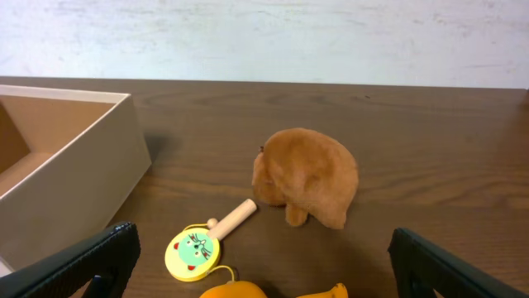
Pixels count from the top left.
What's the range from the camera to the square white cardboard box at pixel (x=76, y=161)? Approx. 23.4 cm
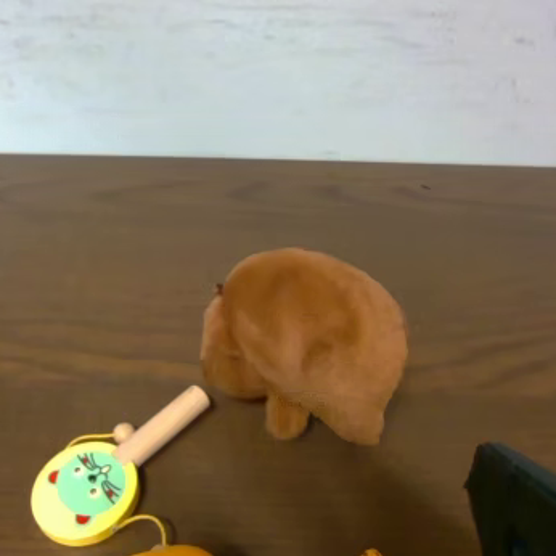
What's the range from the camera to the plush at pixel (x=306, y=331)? Approx. 24.6 cm
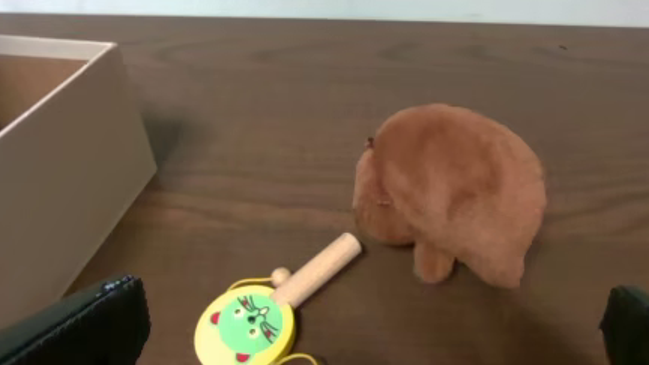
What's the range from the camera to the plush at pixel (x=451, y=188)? Approx. 24.6 cm
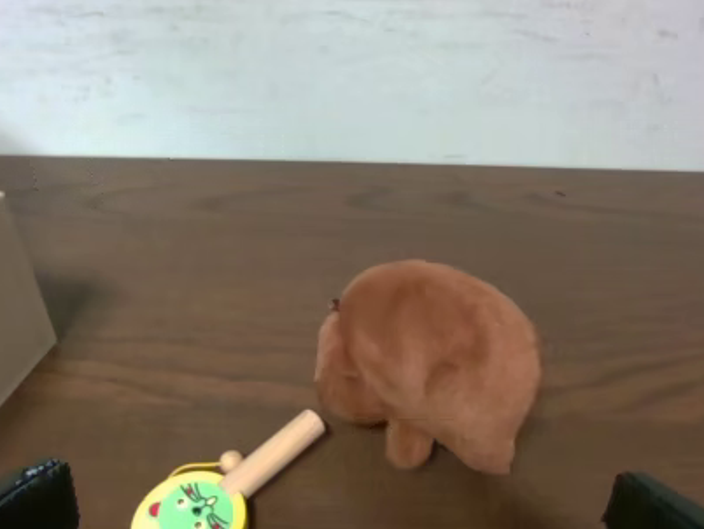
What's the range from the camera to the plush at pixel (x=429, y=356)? Approx. 24.6 cm
